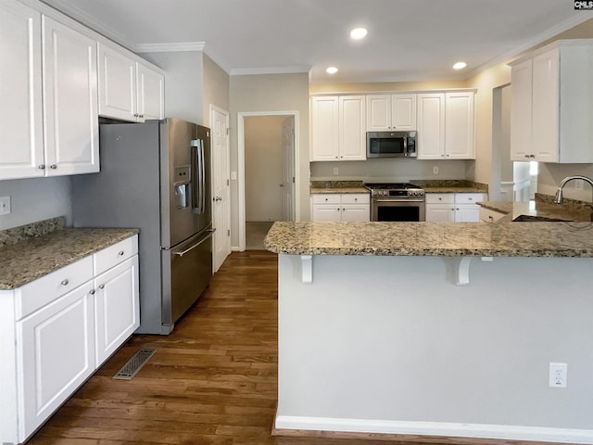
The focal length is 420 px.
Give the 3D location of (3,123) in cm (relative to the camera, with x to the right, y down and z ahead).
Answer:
(-145, -49, 206)

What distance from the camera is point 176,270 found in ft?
10.9

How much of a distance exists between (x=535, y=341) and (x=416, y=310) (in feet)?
1.83

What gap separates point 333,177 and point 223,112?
6.86ft

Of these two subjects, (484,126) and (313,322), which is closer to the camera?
(313,322)

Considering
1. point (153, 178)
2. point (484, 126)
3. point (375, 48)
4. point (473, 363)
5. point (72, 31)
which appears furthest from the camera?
point (484, 126)

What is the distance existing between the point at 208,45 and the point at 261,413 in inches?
148

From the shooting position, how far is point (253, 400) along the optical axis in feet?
7.77

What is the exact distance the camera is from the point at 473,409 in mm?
1970

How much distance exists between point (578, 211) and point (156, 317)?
3690mm

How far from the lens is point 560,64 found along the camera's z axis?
348 cm

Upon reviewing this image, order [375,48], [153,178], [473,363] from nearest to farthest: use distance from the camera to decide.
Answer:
[473,363] < [153,178] < [375,48]

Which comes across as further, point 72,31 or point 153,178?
point 153,178

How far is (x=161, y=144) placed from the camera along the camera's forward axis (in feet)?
10.2

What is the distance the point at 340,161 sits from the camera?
6582mm

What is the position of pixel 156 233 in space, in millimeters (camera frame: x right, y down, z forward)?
(-1069, 81, 3162)

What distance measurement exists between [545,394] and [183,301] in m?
2.65

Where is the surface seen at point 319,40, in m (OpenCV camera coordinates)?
(0.24, -1.90, 4.33)

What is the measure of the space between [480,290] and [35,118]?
2495 millimetres

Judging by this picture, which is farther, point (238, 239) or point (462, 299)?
point (238, 239)

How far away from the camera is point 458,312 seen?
194 centimetres

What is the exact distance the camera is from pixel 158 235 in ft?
10.4

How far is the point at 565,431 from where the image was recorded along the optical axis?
194 cm
